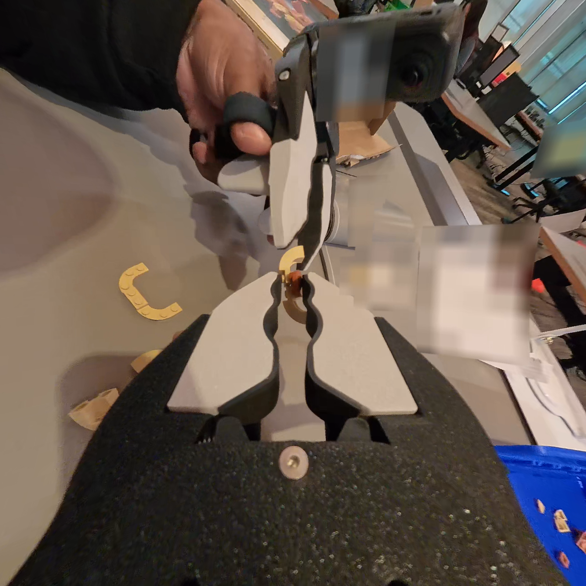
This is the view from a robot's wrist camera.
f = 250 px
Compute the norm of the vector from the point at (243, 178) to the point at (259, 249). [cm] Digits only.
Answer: 10.1
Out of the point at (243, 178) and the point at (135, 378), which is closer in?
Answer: point at (135, 378)
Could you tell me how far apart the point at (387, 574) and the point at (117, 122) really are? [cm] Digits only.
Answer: 34.6
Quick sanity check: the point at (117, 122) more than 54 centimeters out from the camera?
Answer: Nope
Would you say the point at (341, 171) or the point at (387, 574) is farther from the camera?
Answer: point at (341, 171)
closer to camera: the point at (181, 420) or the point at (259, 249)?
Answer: point at (181, 420)
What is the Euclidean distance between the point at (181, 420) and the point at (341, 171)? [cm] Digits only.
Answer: 41.0
